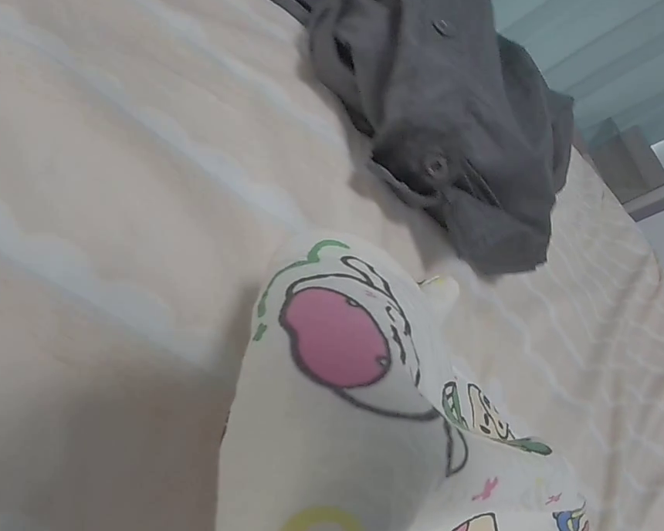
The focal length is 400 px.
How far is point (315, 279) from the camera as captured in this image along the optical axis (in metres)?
0.083

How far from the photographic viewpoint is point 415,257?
23.5 cm

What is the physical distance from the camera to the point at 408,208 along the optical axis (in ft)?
0.835

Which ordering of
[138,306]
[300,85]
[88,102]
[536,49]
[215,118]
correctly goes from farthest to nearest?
1. [536,49]
2. [300,85]
3. [215,118]
4. [88,102]
5. [138,306]

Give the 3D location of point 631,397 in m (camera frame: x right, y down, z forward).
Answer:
(0.481, 0.174, 0.538)

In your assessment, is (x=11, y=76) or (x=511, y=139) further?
(x=511, y=139)

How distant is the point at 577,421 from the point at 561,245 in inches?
10.75

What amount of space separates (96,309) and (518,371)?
0.898ft

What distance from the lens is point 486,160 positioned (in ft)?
0.682

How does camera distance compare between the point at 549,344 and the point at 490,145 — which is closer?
the point at 490,145

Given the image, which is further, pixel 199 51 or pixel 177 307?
pixel 199 51

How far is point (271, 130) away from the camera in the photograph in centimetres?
19.9

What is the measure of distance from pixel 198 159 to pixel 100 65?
0.197 feet

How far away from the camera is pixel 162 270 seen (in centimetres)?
12.7

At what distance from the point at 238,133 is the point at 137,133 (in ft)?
0.161

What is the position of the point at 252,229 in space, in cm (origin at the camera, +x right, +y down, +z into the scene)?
(-3.1, -1.5, 16.1)

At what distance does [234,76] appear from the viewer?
0.667ft

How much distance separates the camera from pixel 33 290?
96 millimetres

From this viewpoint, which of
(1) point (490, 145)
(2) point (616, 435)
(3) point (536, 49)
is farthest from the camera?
(3) point (536, 49)

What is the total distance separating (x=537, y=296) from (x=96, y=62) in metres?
0.376

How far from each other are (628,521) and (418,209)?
49.2 cm

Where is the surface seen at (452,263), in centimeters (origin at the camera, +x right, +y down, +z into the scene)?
(7.9, -0.3, 26.5)

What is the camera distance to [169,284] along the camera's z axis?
0.126m
